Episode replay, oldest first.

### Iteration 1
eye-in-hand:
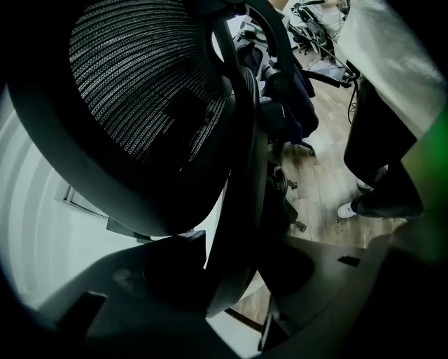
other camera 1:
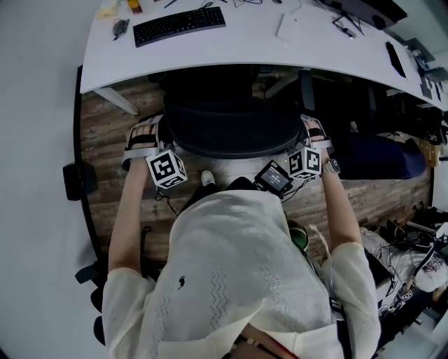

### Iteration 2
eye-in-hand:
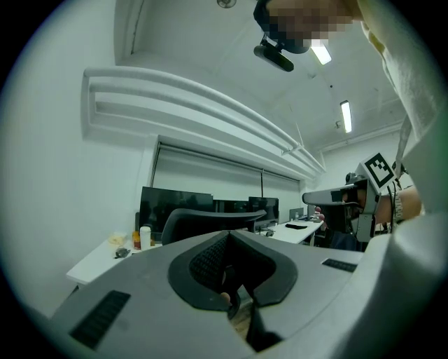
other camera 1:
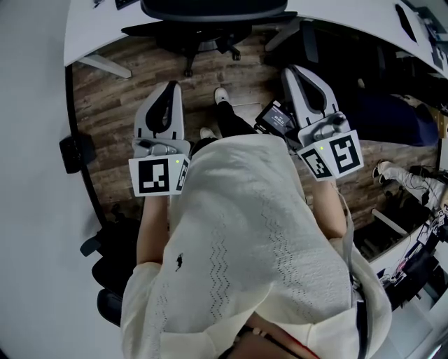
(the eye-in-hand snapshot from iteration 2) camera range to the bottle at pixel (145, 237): 57.9 centimetres
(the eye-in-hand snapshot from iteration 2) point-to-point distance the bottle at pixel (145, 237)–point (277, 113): 309.9 centimetres
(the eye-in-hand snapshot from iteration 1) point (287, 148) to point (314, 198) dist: 63.1 centimetres
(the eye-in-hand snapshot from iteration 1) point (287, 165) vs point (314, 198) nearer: point (314, 198)
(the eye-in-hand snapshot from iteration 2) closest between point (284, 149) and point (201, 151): point (201, 151)
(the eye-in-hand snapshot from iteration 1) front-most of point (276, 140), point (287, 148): point (276, 140)
